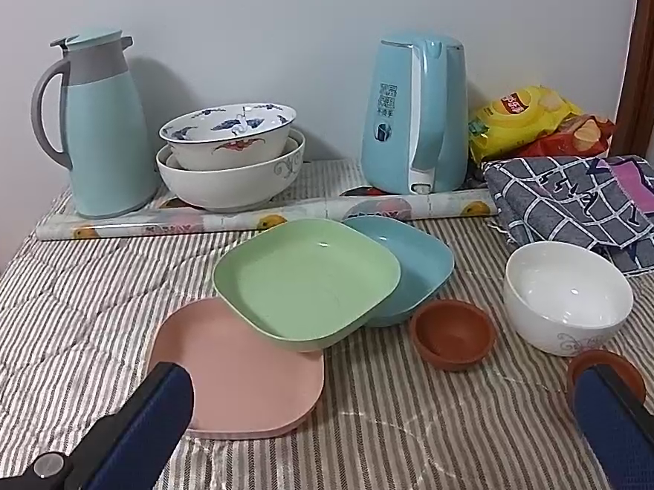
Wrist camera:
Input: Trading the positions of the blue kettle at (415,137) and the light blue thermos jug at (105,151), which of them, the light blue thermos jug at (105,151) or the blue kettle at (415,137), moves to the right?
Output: The light blue thermos jug
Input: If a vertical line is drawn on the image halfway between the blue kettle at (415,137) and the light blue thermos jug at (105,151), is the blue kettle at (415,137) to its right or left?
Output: Right
